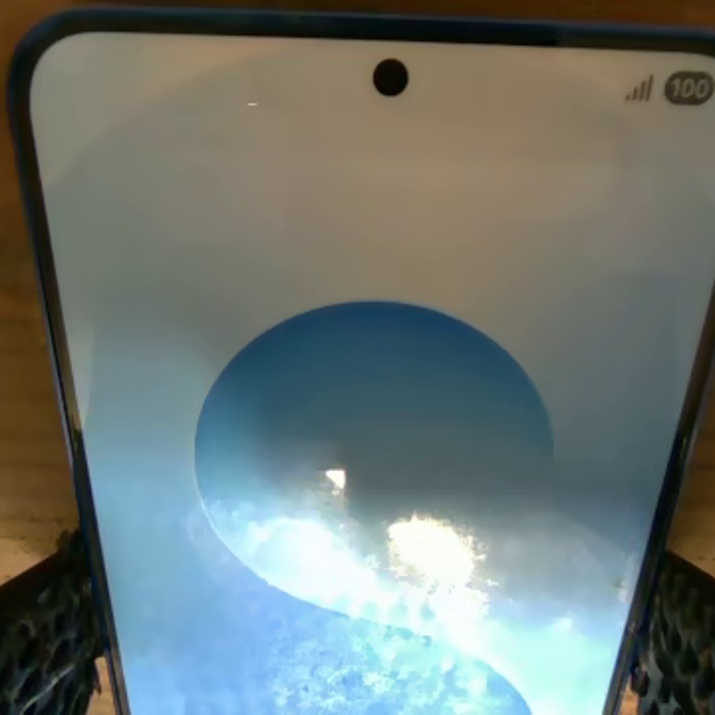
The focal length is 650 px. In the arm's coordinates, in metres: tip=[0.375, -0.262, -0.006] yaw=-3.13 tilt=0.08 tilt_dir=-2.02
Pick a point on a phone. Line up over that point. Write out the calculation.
Phone: at (388, 219)
Spot straight below the gripper: (362, 586)
Error right in the image ≈ 0.003 m
Error up in the image ≈ 0.055 m
Image right, in the arm's axes = (cos(yaw), sin(yaw)) = (cos(-3.13), sin(-3.13)) = (-1.000, -0.012)
Image up, in the arm's axes = (-sin(yaw), cos(yaw)) = (0.012, -1.000)
Move = error right × image right + error up × image up = 0.003 × (-1.000, -0.012) + 0.055 × (0.012, -1.000) = (-0.002, -0.055) m
Goal = tip + move = (0.375, -0.262) + (-0.002, -0.055) = (0.373, -0.317) m
Length of the move = √((-0.002)² + (-0.055)²) = 0.055 m
Lined up to begin with (within 0.02 m)? 0.055 ≥ 0.02, so no
